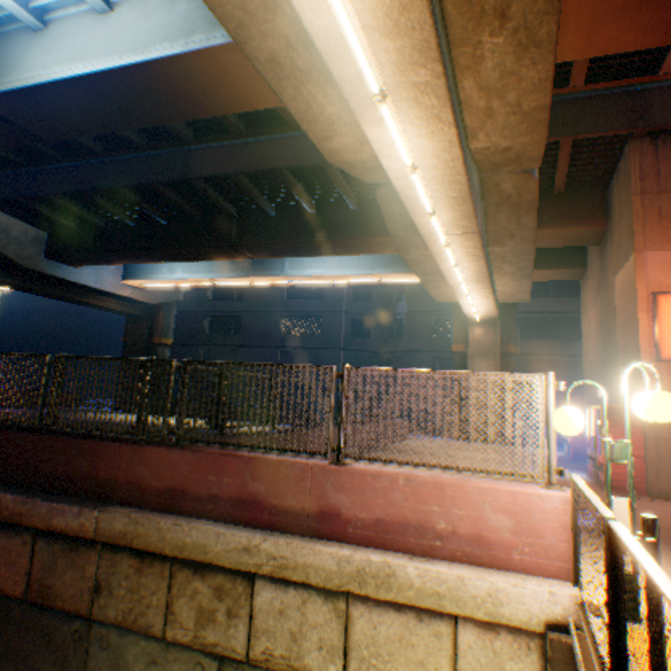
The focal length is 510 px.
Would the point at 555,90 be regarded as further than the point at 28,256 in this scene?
No

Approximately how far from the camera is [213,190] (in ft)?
63.5

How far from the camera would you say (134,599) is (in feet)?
23.1

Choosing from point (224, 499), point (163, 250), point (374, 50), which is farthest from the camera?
point (163, 250)

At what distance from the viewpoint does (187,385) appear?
7517 mm

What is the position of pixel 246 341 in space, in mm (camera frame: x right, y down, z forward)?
(-7686, 379, 44050)

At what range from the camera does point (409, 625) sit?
5.91 metres

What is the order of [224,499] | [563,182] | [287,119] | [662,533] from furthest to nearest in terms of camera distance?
[563,182] > [287,119] > [662,533] > [224,499]

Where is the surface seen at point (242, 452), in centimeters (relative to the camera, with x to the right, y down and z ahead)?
(-132, 160, 728)

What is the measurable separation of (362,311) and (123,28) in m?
33.9

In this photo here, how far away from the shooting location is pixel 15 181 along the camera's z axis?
20.9m

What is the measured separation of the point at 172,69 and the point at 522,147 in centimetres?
701

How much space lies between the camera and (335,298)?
41943 mm

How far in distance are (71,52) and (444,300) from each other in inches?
771

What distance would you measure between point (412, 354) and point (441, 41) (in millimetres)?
33543

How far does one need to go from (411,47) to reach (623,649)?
6323 mm

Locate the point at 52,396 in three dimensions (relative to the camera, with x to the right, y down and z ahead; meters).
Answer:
(-4.63, 0.97, 8.31)

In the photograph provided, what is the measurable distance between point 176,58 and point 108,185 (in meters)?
11.8

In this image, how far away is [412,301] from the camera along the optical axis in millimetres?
39869

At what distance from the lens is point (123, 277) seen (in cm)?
2951

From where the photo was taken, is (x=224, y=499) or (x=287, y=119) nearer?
(x=224, y=499)

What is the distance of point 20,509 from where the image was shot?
7664 mm
